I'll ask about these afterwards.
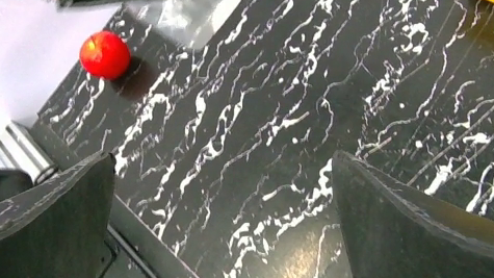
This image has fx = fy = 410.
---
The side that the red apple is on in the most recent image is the left.
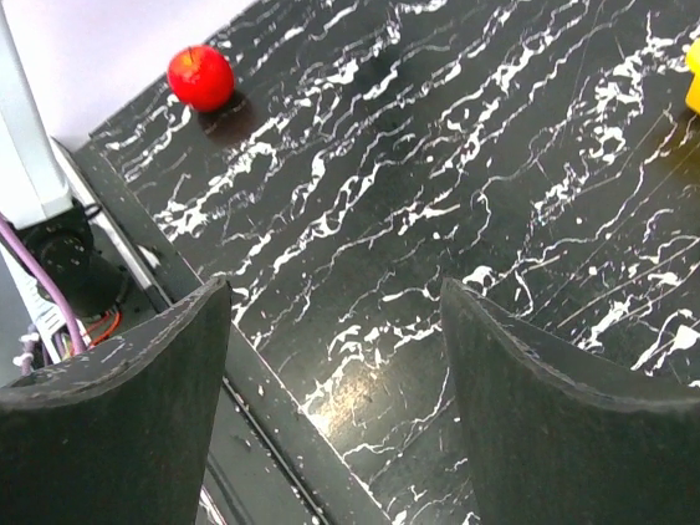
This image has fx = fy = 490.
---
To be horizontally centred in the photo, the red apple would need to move right.
